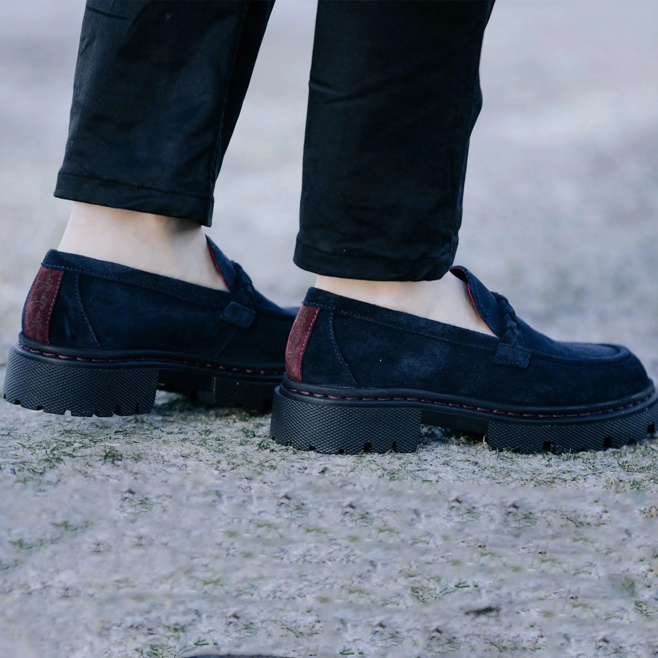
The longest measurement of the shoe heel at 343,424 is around 4.3 inches.
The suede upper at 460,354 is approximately 3.7 inches in width.
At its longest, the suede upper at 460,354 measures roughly 10.8 inches.
